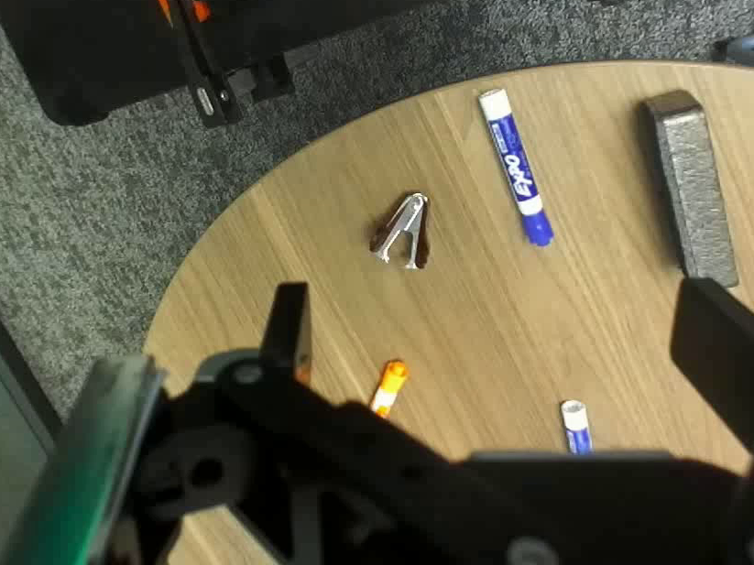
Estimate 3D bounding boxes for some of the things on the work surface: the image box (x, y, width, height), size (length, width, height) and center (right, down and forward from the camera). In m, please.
blue dry-erase marker: [479, 89, 74, 157], [0.120, 0.019, 0.015], [0.103, -0.083, 0.484] m

